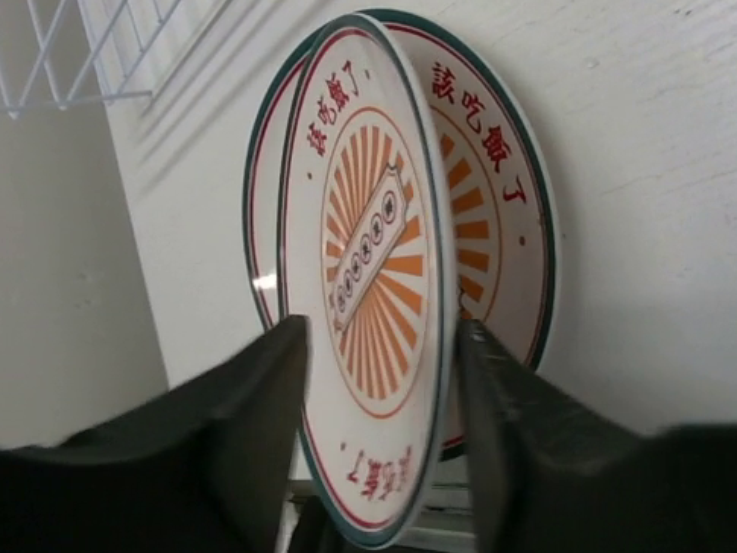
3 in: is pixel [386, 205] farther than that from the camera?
yes
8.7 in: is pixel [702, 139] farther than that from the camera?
no
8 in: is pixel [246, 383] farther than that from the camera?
no
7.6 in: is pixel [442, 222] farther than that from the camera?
no
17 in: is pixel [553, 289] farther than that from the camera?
no
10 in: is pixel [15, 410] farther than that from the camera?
yes
